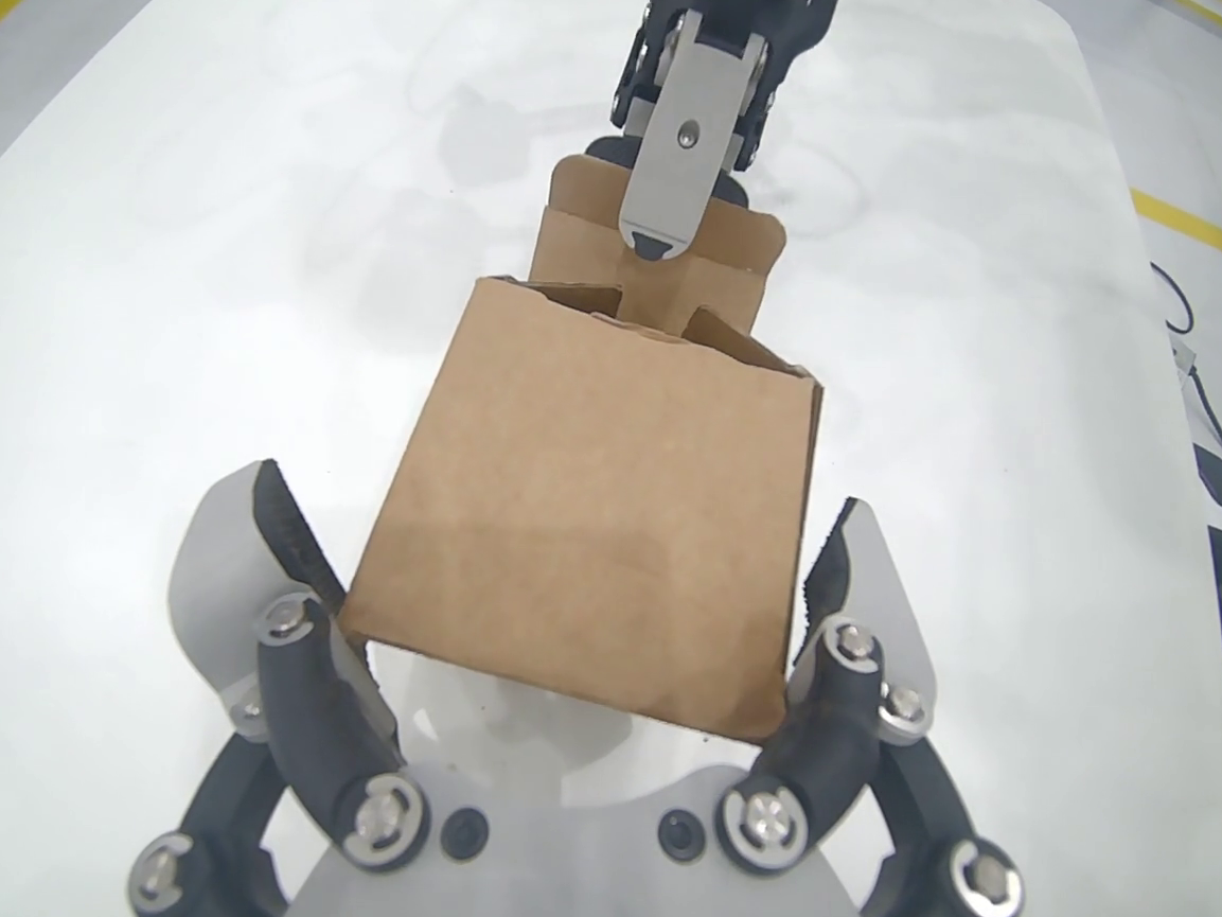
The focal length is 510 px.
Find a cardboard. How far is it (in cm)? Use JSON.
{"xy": [589, 525], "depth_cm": 9.4}
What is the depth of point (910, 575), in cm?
19.1
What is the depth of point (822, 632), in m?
0.085
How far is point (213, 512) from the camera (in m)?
0.093
